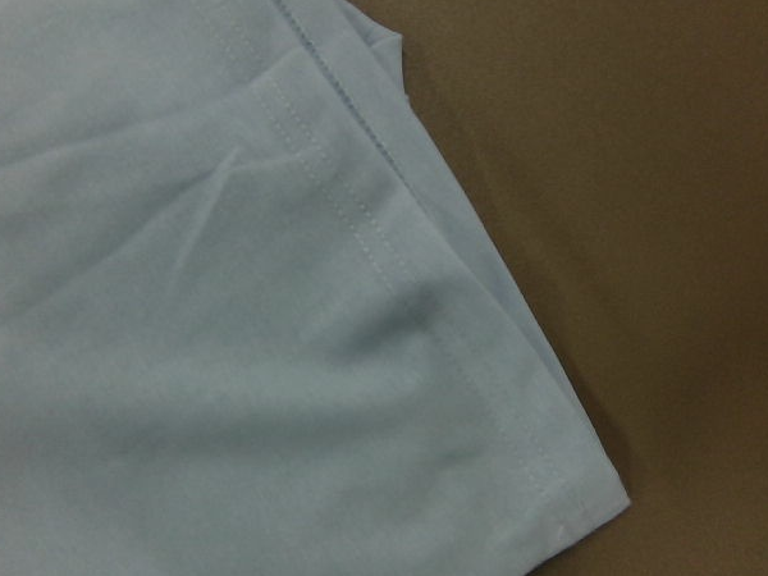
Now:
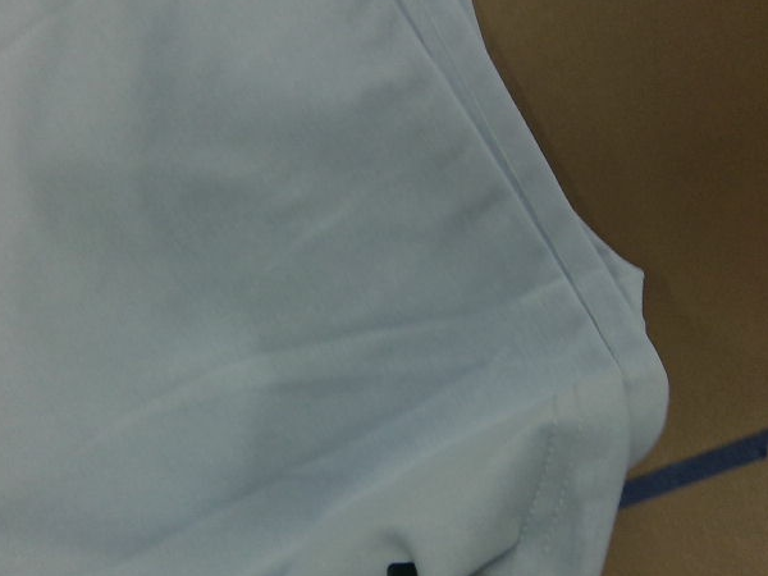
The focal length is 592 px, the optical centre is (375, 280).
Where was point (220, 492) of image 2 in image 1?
out of view
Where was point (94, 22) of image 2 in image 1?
out of view
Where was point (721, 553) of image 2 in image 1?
out of view
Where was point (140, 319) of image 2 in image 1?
out of view
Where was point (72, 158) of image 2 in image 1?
out of view
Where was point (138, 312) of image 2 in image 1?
out of view
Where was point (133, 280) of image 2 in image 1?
out of view
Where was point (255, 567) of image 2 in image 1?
out of view
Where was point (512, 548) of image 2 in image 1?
out of view
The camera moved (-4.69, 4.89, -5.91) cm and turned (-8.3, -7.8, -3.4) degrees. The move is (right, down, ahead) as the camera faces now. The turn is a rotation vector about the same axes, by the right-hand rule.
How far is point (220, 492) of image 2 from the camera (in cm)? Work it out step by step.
In image 1: out of view, so can't triangulate
Estimated depth ~ 25.3 cm
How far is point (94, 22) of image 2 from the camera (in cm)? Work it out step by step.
In image 1: out of view, so can't triangulate
Estimated depth ~ 25.8 cm
